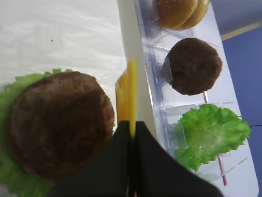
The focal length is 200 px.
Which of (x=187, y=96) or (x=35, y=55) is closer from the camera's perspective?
(x=35, y=55)

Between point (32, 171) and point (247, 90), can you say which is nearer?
point (32, 171)

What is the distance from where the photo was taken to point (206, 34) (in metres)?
0.545

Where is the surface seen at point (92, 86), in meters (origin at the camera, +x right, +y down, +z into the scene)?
(-0.037, -0.003, 0.188)

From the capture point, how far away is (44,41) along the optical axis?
8.42 inches

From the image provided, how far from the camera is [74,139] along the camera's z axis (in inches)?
6.54

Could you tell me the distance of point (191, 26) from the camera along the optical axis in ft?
1.126

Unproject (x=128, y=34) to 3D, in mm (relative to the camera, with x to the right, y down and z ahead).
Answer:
(-4, -84, 305)

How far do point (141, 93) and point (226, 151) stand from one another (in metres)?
0.166

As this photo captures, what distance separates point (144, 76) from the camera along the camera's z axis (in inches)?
11.22

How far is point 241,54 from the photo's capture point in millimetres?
829

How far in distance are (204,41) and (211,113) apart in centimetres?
28.6

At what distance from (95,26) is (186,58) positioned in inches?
5.65

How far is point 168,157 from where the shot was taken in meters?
0.079

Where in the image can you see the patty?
[57,123]

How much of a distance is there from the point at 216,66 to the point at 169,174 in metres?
0.248

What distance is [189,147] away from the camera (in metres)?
0.304

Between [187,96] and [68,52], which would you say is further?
[187,96]
